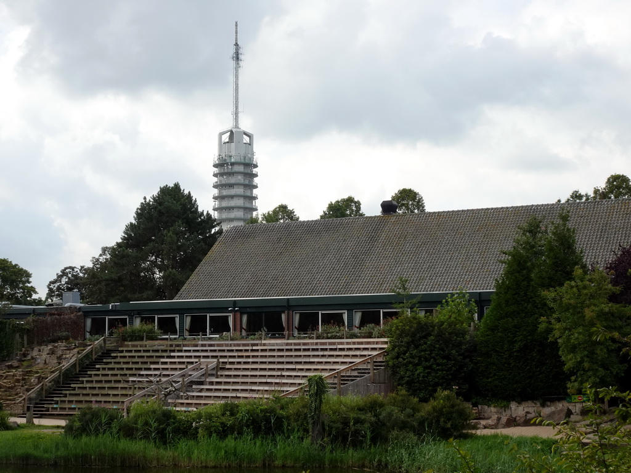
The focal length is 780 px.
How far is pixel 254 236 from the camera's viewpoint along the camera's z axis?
42250 millimetres

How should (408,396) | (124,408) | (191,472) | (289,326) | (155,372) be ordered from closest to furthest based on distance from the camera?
(191,472)
(408,396)
(124,408)
(155,372)
(289,326)

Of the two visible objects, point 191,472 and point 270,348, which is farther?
point 270,348

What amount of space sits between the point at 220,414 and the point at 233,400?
5275 millimetres

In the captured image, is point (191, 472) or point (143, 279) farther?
point (143, 279)

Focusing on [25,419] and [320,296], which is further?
[320,296]

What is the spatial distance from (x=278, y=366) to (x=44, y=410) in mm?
8435

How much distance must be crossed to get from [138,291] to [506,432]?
139ft

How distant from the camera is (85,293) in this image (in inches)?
2491

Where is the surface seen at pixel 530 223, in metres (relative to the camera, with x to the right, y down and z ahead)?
(7.17, -0.44, 26.02)

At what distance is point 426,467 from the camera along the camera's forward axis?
51.5ft

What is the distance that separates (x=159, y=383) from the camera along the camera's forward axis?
25.7m

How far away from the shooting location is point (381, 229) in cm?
3919

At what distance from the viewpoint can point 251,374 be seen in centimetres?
2700

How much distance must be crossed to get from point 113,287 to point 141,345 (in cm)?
2746

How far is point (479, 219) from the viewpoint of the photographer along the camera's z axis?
37.3m

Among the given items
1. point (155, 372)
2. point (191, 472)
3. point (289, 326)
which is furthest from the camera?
point (289, 326)

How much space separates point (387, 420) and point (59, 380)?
16053 millimetres

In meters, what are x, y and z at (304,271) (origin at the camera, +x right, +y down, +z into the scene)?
(-0.55, 1.71, 37.66)

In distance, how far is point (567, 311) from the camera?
21703 mm

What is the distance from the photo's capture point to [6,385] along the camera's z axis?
30.4 meters

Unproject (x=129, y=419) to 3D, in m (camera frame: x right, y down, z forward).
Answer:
(-4.72, 4.64, 19.86)

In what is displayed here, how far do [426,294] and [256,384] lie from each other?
8.61m
